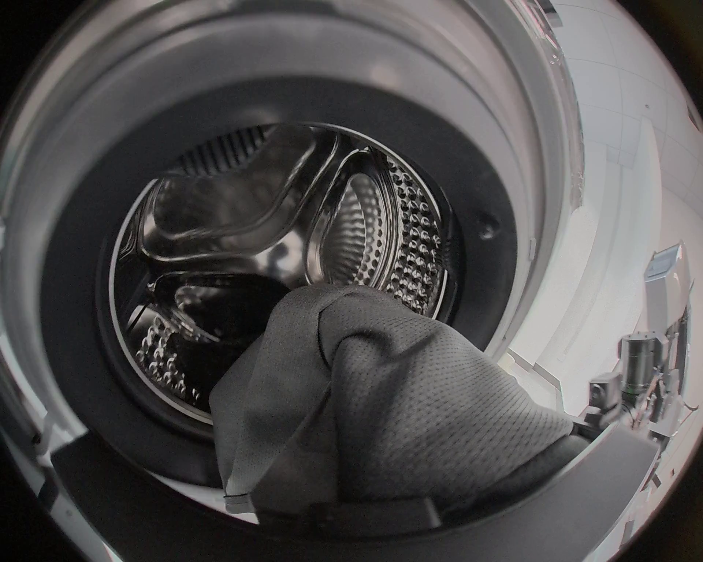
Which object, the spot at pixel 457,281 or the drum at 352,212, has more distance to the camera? the drum at 352,212
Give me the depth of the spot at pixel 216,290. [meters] 0.302 m
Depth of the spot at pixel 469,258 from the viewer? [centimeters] 13.9 cm
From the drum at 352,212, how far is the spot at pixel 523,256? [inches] 12.3 in
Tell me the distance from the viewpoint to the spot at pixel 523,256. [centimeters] 9.2 cm
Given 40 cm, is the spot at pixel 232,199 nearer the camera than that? yes
